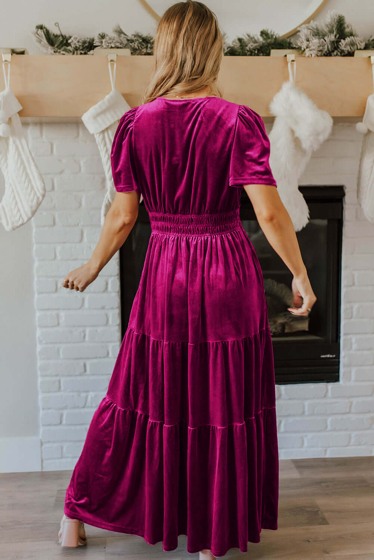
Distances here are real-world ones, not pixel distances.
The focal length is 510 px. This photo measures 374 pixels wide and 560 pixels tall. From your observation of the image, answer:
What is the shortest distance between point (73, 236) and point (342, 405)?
1.29 meters

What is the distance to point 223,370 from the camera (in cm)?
133

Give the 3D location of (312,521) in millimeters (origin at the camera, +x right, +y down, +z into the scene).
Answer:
(419, 804, 1709)

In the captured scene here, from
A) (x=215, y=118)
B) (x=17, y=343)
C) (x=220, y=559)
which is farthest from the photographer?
(x=17, y=343)

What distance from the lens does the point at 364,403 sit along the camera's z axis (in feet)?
7.02

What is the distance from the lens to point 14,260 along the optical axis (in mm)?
1975

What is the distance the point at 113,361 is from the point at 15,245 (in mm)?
589

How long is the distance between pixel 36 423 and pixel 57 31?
1.50 metres

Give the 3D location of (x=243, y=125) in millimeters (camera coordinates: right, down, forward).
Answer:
(132, -358, 1191)

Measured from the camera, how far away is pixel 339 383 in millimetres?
2121

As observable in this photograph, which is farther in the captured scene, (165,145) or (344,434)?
(344,434)

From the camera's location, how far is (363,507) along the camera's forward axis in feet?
5.88

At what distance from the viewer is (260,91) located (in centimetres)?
172

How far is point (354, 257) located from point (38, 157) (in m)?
1.27

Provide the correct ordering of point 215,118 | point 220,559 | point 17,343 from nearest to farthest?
point 215,118 < point 220,559 < point 17,343

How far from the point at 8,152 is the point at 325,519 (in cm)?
162

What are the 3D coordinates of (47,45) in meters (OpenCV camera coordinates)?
(-0.47, -0.80, 1.75)

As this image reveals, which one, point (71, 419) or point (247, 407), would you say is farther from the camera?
point (71, 419)

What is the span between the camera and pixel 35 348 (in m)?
2.04

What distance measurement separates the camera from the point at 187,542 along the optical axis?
1577 mm

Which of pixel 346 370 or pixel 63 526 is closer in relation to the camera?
pixel 63 526

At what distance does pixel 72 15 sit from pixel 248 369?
4.62 ft

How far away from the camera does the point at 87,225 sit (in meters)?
1.94
